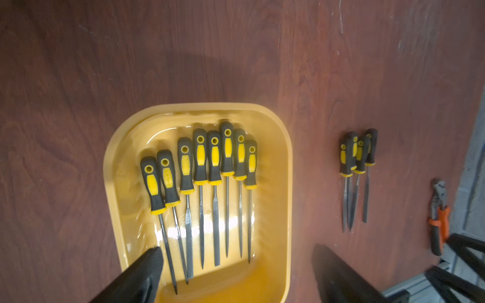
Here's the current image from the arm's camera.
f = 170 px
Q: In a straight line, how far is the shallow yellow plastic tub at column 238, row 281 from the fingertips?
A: Approximately 7.5 in
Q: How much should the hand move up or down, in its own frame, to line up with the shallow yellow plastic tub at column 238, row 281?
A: Down by 6.8 in
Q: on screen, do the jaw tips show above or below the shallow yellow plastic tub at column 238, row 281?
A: Above
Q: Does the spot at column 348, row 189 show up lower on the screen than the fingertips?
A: No
